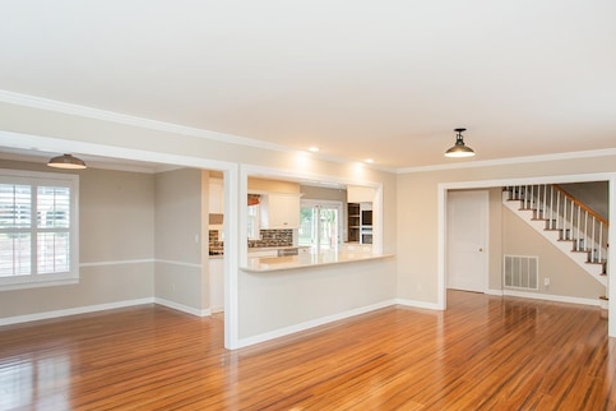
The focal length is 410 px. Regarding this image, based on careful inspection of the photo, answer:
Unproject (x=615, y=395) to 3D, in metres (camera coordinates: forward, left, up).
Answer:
(3.42, -2.68, -1.65)

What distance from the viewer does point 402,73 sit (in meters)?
2.74

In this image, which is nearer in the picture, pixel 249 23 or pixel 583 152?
pixel 249 23

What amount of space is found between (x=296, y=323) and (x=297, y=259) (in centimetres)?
95

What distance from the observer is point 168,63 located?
2.69 m

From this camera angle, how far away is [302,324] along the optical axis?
5663mm

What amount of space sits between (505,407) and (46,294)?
645 centimetres

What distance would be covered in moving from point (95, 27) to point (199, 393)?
9.56 ft

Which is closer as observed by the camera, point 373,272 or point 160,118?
point 160,118

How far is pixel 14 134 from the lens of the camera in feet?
11.2

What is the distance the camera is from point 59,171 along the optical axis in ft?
21.9

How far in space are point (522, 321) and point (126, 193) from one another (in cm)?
679

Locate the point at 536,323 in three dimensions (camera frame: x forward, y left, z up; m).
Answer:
(5.84, -3.34, -1.73)

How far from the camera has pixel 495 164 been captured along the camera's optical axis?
623cm

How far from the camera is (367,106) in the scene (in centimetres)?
352

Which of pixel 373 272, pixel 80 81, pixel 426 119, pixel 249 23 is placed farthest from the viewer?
pixel 373 272

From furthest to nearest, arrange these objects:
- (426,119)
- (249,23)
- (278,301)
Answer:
(278,301)
(426,119)
(249,23)

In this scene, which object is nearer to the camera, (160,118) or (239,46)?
(239,46)

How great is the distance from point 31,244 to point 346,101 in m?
5.52

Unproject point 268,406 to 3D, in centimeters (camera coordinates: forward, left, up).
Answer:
(333, 32, -163)

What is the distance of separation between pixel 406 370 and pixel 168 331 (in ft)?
10.9

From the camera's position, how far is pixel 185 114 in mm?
3920

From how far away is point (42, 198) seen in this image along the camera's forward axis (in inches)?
256
